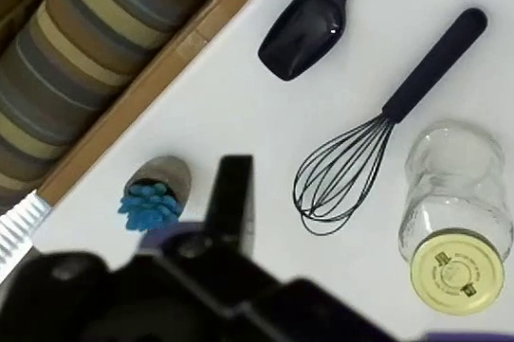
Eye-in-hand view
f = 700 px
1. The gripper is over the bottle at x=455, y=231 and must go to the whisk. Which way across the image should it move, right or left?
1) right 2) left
2)
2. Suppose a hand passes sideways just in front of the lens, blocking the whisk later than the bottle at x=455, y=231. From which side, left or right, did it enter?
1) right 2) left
1)
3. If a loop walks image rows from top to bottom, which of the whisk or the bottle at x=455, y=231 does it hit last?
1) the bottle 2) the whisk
1)
